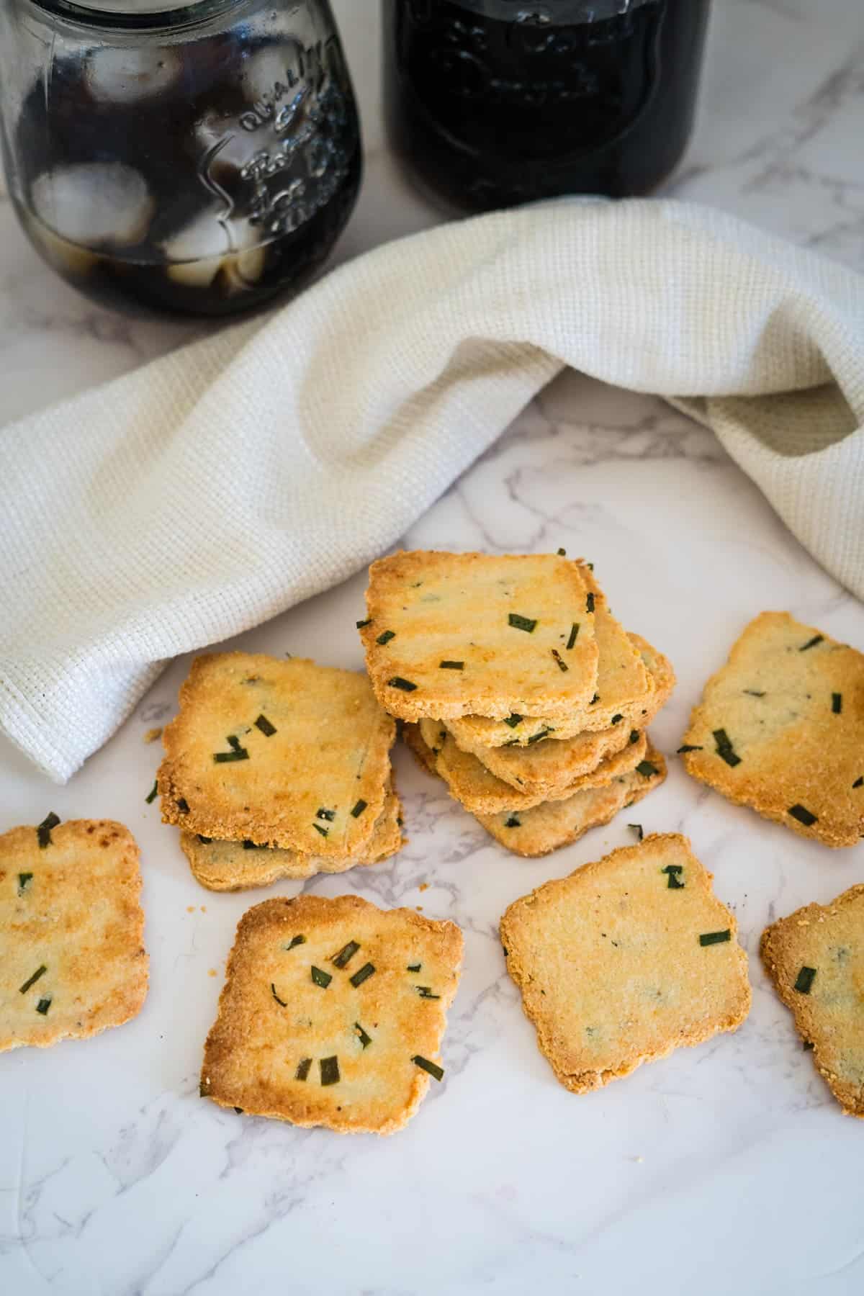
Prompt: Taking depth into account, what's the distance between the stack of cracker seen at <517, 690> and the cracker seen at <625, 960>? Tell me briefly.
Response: Roughly 6.8 centimeters in a straight line.

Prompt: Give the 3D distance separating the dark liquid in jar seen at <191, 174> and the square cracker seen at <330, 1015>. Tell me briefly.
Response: They're about 20.7 centimeters apart.

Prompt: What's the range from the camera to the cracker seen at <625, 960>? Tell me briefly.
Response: 48.7 centimeters or so.

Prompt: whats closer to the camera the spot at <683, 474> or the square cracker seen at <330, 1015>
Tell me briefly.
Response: The closer one is the square cracker seen at <330, 1015>.

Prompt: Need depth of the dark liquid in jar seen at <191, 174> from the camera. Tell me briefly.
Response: Looks like 51.6 centimeters.

